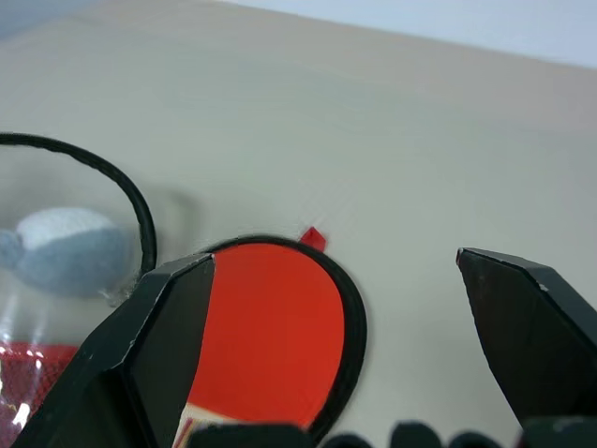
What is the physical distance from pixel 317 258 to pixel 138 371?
23.7 cm

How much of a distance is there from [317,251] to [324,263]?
13 mm

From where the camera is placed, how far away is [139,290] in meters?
0.07

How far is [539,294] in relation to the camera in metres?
0.07

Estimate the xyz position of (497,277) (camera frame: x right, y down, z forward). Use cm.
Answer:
(4.6, 1.2, 8.5)

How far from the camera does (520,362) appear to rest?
0.07 metres

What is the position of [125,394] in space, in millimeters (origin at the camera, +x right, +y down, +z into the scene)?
(-28, 27, 58)

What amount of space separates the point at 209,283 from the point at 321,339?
0.17m

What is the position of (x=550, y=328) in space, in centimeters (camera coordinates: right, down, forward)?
(4.6, 1.9, 6.8)

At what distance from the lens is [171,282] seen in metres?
0.08

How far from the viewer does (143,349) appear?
6.2 centimetres

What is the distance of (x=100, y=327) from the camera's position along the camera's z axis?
6.5 cm

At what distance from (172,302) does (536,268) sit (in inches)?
2.95

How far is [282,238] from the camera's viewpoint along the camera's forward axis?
308 mm

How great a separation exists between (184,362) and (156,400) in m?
0.01

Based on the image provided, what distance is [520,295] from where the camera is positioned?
7.6 cm

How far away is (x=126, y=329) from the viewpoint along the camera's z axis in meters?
0.06
